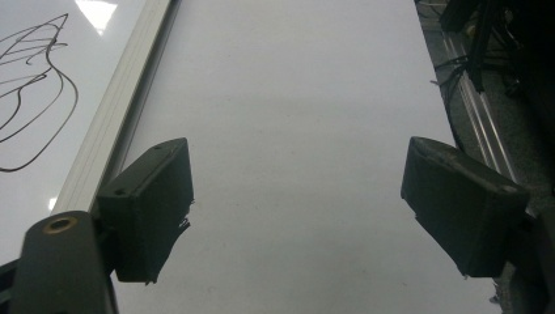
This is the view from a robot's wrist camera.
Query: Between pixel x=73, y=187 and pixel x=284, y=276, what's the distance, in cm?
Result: 10.4 cm
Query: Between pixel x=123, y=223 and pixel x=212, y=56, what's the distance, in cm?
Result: 14.9 cm
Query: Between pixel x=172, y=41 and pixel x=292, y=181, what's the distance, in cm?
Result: 13.3 cm
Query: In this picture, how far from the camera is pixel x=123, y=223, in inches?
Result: 2.6 in
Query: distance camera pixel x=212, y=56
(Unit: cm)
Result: 19.0 cm
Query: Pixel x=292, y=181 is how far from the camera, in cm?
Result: 14.7 cm
